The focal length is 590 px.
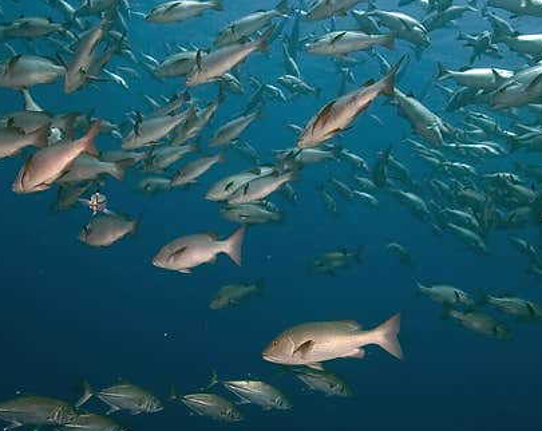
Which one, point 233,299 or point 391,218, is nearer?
point 233,299

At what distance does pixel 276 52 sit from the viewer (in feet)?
128

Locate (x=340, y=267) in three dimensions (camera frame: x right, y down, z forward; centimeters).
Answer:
(125, 97, 1084)

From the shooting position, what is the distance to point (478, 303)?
911cm

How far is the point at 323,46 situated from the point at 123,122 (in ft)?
16.0

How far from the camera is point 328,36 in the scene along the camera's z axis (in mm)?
6104

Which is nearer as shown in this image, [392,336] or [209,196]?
[392,336]

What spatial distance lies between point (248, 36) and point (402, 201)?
7338 mm

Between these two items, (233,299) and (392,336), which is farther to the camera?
(233,299)

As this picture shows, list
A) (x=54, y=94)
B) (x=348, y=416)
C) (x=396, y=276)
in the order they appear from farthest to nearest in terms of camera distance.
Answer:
(x=396, y=276)
(x=54, y=94)
(x=348, y=416)

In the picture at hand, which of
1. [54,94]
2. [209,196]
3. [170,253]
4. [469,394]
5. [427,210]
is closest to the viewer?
[170,253]

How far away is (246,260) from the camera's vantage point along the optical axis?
52889mm

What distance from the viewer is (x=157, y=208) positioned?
58.7m

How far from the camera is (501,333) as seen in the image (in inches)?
340

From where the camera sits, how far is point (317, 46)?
621 centimetres

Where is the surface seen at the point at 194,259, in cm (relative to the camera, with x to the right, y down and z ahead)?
(-69, 40, 531)

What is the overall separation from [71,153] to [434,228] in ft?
46.1

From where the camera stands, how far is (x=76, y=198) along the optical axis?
621 centimetres

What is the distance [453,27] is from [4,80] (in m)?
25.5

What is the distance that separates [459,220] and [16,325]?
27.6 m

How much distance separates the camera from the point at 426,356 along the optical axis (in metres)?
52.5

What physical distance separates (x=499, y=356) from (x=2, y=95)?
149 ft

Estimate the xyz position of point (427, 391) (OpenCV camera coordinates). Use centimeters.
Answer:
(994, 1126, 3708)
